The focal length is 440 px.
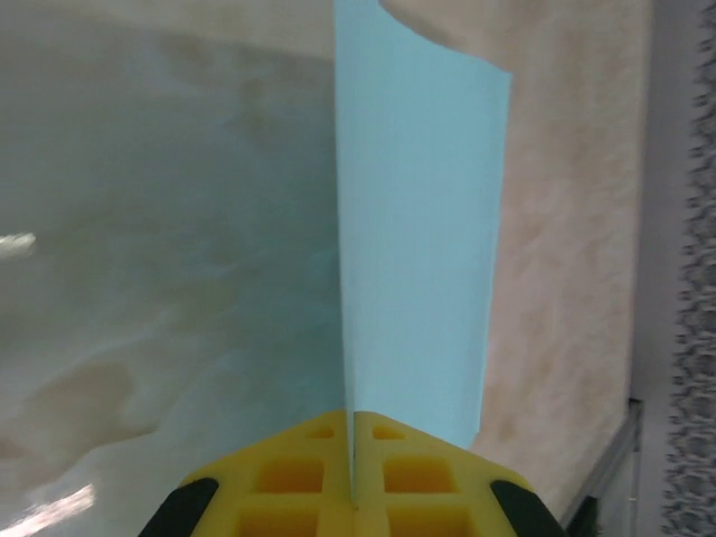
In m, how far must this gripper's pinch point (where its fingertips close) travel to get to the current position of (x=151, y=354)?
0.070

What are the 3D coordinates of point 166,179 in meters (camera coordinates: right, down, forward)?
(-0.054, -0.027, 0.127)

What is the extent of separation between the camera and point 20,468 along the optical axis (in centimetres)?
10.9

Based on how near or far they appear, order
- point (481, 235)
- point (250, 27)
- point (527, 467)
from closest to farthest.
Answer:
point (250, 27), point (481, 235), point (527, 467)

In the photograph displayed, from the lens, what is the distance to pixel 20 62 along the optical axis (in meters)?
0.101

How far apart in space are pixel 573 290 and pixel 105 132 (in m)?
0.373

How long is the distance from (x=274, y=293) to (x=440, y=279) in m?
0.105

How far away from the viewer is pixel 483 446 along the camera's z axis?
0.289 m

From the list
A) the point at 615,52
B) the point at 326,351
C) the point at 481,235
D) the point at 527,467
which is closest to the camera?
the point at 326,351

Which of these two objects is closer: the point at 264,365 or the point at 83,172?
the point at 83,172

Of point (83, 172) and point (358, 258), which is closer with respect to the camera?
point (83, 172)

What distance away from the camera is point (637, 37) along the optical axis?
442 millimetres

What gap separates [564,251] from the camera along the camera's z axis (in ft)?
1.166

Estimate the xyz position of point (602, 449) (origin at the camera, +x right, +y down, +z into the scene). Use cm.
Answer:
(29.1, 20.4, 50.3)

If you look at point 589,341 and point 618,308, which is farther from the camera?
point 618,308

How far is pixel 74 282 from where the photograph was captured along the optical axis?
0.372ft

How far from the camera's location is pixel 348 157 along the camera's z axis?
0.176m

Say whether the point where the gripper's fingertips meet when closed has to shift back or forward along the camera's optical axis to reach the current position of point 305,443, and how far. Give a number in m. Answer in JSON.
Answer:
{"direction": "back", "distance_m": 0.019}

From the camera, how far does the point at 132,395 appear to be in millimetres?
127

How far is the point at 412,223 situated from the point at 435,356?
7.5 cm

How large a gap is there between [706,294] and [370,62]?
1.889 feet

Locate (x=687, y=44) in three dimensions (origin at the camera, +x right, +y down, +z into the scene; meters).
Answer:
(0.377, -0.256, 0.489)

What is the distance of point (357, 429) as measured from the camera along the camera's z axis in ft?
0.265

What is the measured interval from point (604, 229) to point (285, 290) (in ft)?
1.252

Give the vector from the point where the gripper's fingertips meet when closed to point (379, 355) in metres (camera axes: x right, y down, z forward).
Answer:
(0.012, 0.003, 0.106)

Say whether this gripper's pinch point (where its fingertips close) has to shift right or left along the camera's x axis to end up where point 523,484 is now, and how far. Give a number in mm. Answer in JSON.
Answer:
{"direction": "right", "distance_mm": 24}

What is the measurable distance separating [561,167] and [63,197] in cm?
32.9
